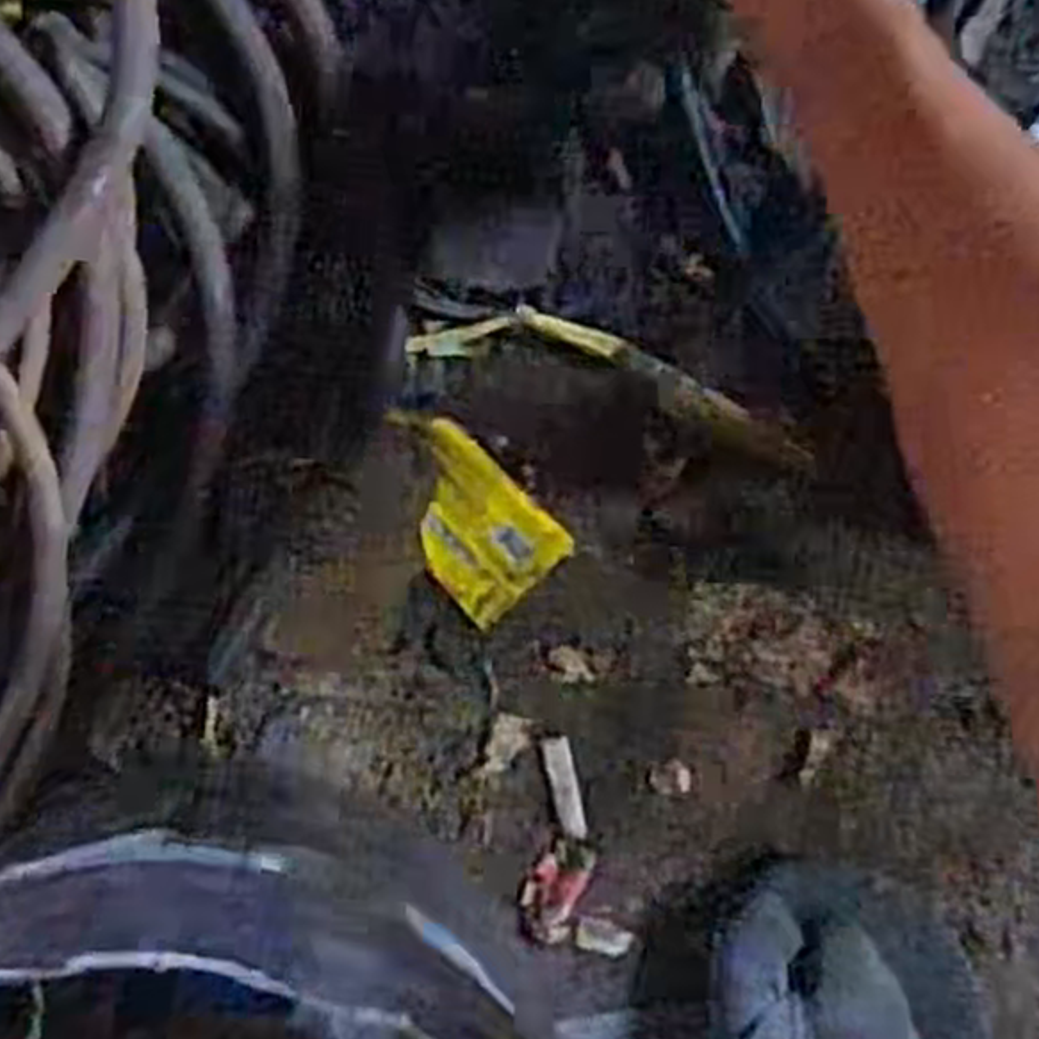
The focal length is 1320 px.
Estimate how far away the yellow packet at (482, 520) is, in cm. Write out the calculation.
Endpoints: (390, 414), (543, 580)
Physical size ≈ 9.9 cm
Size in the image = √((543 − 390)² + (580 − 414)²) = 226 px
Distance = focal length × physical size / size in the image = 1320 × 9.9 / 226 = 57.8 cm
